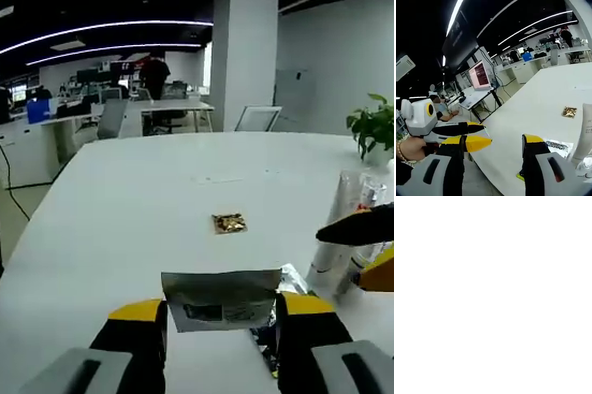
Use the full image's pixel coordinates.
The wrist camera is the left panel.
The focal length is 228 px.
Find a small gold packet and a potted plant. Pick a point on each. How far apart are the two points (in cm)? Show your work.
Small gold packet: pixel (230, 222), depth ≈ 46.4 cm
Potted plant: pixel (385, 127), depth ≈ 76.6 cm
Difference in the image plane ≈ 79.8 cm
Depth difference = 76.6 - 46.4 = 30.2 cm
Straight-line distance = √(difference in the image plane² + depth difference²) = √(79.8² + 30.2²) = 85.3 cm
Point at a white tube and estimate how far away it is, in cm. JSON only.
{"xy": [331, 261], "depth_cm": 28.8}
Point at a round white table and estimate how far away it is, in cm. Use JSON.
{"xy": [115, 204], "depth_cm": 50.8}
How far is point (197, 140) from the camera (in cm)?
104.5
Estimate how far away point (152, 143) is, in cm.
97.6
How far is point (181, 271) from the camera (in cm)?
34.1
